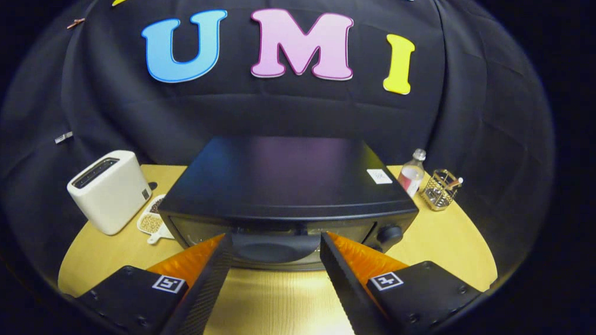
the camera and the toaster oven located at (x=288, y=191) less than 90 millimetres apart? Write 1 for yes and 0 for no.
0
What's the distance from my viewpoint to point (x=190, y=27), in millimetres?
~393 millimetres
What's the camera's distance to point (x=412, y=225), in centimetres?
~39.1 centimetres
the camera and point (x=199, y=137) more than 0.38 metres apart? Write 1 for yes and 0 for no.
1
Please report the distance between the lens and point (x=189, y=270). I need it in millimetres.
~80 millimetres
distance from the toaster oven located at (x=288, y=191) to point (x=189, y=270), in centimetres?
~15.0 centimetres
